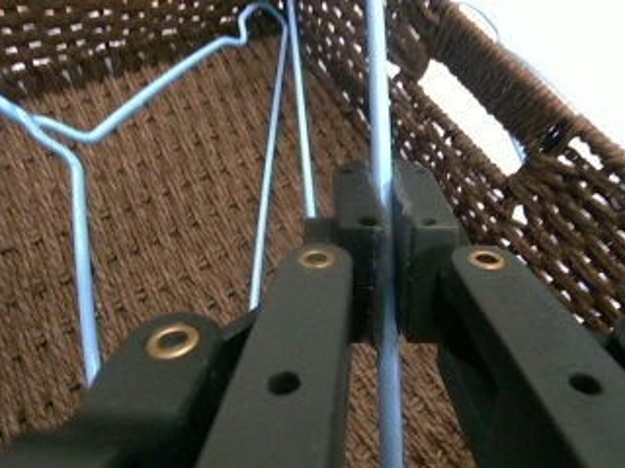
Q1. How much deeper does pixel (28,367) sit in the image than pixel (278,314)?
[1] 231 mm
[2] 36 mm
[3] 125 mm
[4] 67 mm
A1. 3

Q2. How much deeper does pixel (477,137) sit in the image than pixel (231,311)?
[1] 70 mm
[2] 104 mm
[3] 228 mm
[4] 154 mm
A2. 2

Q3. How much deeper does pixel (225,299) sit in the image than pixel (141,334)?
[1] 154 mm
[2] 27 mm
[3] 48 mm
[4] 86 mm
A3. 1

Q4. Check whether the distance from the camera to pixel (38,24) exceeds 200 mm.
[1] Yes
[2] No
A4. 1

Q5. What is the direct line distance between pixel (477,137) and pixel (278,314)?
[1] 195 mm
[2] 302 mm
A5. 2

